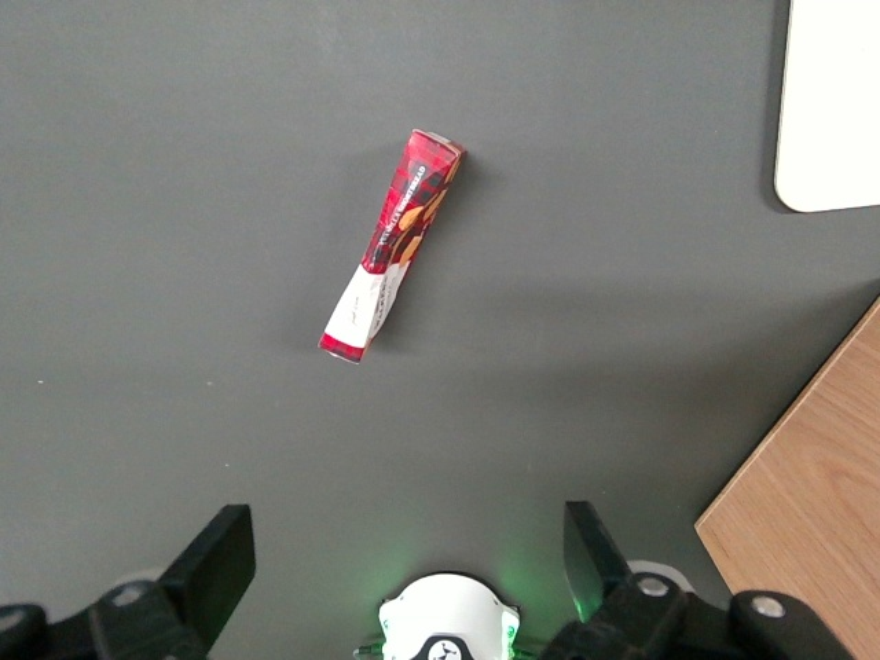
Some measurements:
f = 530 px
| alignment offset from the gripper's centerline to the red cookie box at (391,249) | 30 mm left, 77 mm up. |
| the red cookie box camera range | 446 mm. |
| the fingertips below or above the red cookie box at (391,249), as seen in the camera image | Below. |
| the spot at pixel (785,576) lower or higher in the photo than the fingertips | Lower. |
